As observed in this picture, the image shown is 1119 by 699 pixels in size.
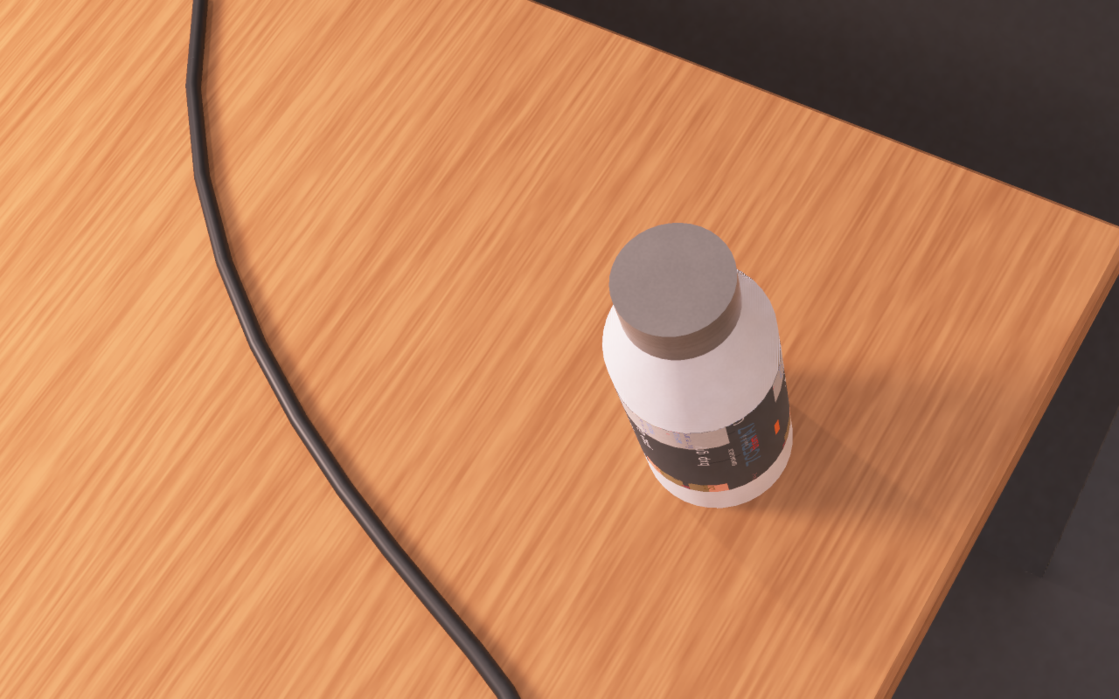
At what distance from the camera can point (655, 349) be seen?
0.305 metres

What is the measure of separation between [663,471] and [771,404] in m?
0.045

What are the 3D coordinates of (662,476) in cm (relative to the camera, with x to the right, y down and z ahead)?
(3.0, 3.7, 37.9)

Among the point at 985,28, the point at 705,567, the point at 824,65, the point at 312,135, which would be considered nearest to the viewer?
the point at 705,567

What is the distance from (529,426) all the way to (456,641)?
7.1 centimetres

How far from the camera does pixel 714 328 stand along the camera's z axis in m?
0.299

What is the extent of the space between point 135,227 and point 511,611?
0.207 meters

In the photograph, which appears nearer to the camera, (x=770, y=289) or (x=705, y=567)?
(x=705, y=567)

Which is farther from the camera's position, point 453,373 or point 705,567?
point 453,373

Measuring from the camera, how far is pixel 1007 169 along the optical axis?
2.044ft

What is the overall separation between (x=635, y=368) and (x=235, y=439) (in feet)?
0.554

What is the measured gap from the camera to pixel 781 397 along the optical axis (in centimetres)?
34.8

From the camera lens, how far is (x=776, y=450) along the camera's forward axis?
366 millimetres

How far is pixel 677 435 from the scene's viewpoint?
33.3 cm

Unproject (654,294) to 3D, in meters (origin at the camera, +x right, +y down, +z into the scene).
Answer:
(0.022, -0.013, 0.302)

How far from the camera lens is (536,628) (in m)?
0.381

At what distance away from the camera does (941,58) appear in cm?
57.9
